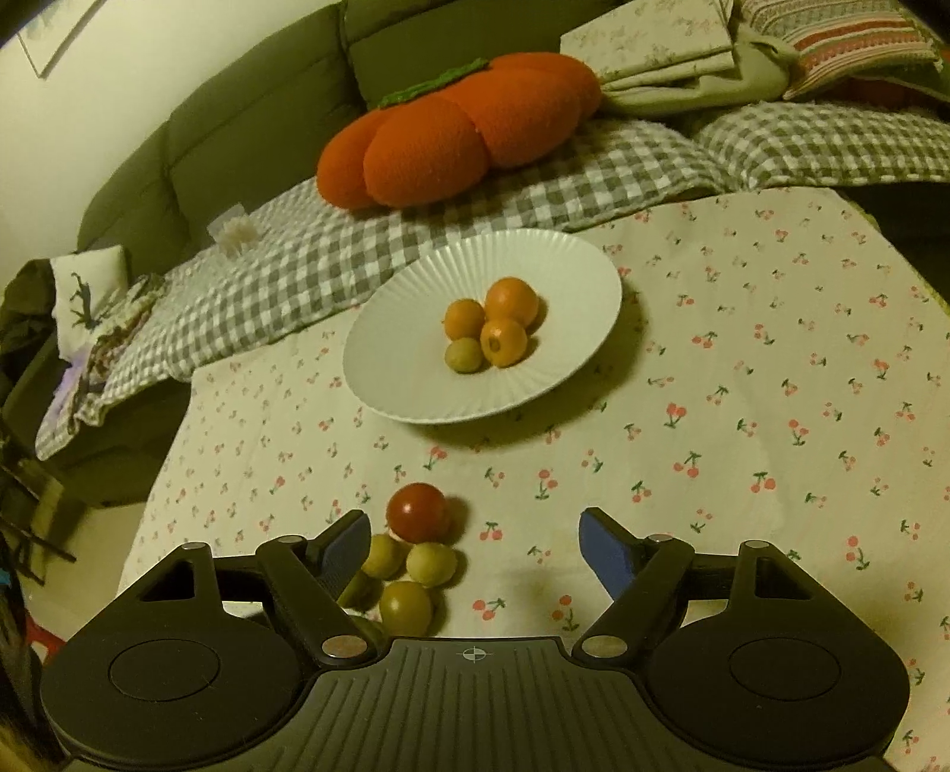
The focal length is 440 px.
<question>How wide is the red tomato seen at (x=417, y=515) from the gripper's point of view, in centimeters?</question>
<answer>Close to 3.6 cm.</answer>
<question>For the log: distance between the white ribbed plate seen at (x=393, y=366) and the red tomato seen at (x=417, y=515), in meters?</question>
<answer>Close to 0.135 m.</answer>
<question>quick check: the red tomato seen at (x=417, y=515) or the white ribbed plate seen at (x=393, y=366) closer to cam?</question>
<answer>It's the red tomato.</answer>
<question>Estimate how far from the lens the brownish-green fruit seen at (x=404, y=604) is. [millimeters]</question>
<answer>About 213 mm from the camera.</answer>
